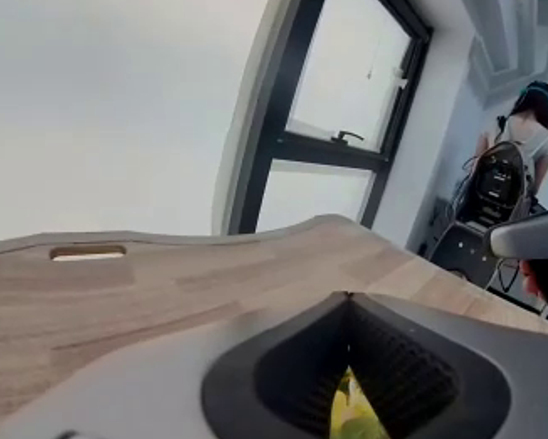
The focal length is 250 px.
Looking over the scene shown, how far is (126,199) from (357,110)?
1056 millimetres

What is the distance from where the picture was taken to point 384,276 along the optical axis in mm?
527

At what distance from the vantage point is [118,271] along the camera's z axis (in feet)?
1.23

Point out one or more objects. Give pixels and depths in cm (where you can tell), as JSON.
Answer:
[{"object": "flowers", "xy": [352, 416]}, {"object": "person", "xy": [532, 132], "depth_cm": 73.9}]

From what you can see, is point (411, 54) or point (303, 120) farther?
point (411, 54)

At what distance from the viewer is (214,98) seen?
0.77 m

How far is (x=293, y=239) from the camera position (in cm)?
60.6

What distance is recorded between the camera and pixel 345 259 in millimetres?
565

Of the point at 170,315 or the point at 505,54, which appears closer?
the point at 170,315

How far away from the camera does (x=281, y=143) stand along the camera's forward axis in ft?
2.95

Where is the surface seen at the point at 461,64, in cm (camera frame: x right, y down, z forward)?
(101.3, -85.3, 97.8)

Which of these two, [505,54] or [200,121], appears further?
[505,54]

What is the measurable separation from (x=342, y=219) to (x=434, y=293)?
1.246 feet

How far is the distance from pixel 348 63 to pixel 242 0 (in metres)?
0.56

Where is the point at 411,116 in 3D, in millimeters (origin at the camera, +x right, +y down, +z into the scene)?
(800, -605, 1266)

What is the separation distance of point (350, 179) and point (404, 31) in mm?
916

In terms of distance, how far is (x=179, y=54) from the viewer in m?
0.65

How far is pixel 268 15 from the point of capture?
2.291ft
